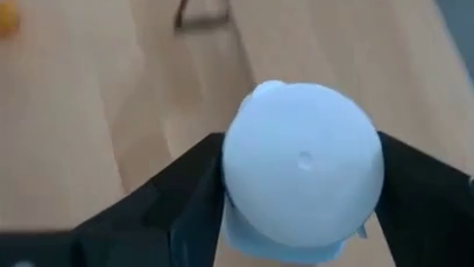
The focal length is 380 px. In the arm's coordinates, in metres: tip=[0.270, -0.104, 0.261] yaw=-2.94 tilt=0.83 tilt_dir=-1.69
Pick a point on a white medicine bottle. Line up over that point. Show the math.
White medicine bottle: at (302, 167)
Going straight down, the gripper lands at: (295, 148)
Gap right in the image: about -0.007 m
Gap up in the image: about -0.010 m
Image right, in the arm's axes = (cos(yaw), sin(yaw)) = (cos(-2.94), sin(-2.94)) = (-0.980, -0.200)
Image up, in the arm's axes = (-sin(yaw), cos(yaw)) = (0.200, -0.980)
Move = gap right * image right + gap up * image up = -0.007 * (-0.980, -0.200) + (-0.010) * (0.200, -0.980) = (0.005, 0.011) m
Goal = tip + move = (0.270, -0.104) + (0.005, 0.011) = (0.275, -0.093) m
Length of the move = sqrt(0.005^2 + 0.011^2) = 0.012 m
Lined up before moving (within 0.02 m)? 0.012 < 0.02, so yes
